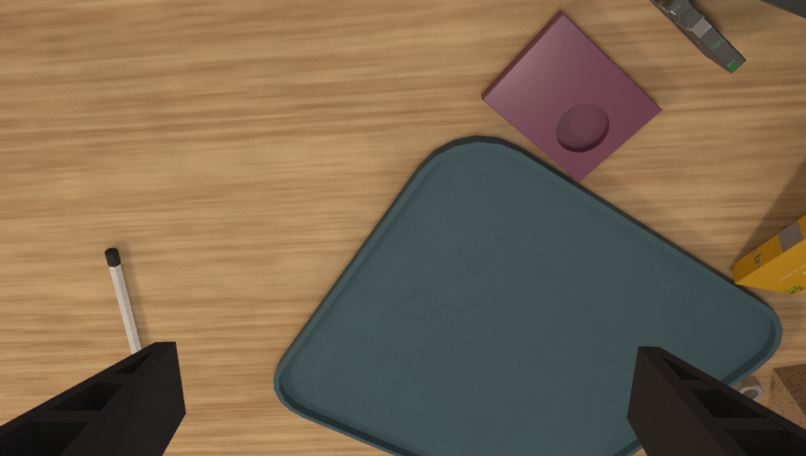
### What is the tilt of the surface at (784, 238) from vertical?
Approximately 0 degrees

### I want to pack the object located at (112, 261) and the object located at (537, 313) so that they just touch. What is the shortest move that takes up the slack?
Approximately 11 cm

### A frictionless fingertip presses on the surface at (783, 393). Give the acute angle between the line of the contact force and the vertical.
Approximately 89 degrees

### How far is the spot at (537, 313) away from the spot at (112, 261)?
Approximately 31 cm

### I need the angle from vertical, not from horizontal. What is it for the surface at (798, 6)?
Approximately 90 degrees

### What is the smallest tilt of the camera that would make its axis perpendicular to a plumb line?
Approximately 57 degrees

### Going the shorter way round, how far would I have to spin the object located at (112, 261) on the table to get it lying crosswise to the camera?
Approximately 85 degrees

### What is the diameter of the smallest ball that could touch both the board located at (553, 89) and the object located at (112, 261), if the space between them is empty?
Approximately 27 cm

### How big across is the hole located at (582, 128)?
Approximately 3 cm

